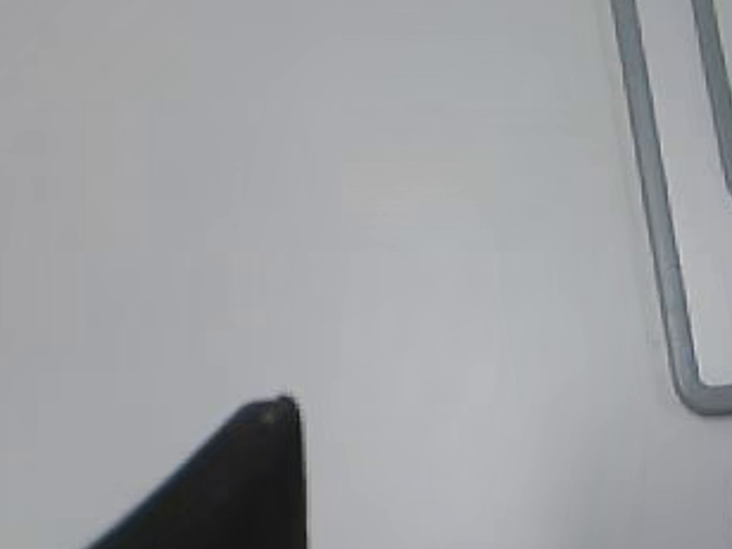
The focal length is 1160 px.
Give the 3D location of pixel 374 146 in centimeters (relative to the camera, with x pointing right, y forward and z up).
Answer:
(0.3, 41.1, 4.5)

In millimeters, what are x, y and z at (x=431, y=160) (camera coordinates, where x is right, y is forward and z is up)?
(23, 406, 40)

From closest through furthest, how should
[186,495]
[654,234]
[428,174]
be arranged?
[186,495]
[654,234]
[428,174]

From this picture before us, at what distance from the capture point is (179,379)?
16.03 inches

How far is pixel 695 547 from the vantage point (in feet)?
1.189

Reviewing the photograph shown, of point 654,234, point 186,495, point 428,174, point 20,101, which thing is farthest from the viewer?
point 20,101

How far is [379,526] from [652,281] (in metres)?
0.119

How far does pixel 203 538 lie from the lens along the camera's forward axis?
93 millimetres

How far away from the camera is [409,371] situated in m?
0.392

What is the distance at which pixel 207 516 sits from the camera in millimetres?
96

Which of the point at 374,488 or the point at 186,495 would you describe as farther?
the point at 374,488

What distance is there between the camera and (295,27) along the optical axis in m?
0.427

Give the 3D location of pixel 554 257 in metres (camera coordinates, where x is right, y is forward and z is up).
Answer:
(0.064, 0.390, 0.005)

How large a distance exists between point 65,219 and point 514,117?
6.40 inches

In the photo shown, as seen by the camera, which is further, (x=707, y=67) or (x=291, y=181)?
(x=291, y=181)

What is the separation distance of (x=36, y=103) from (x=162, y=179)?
0.058 meters

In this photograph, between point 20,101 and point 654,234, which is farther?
point 20,101

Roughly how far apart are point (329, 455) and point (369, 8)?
6.28 inches

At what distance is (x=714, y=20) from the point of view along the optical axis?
15.33 inches

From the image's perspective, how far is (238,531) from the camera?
0.099 meters

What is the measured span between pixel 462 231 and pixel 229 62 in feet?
0.354

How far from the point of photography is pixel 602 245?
38.8cm

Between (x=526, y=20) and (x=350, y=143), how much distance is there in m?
0.077
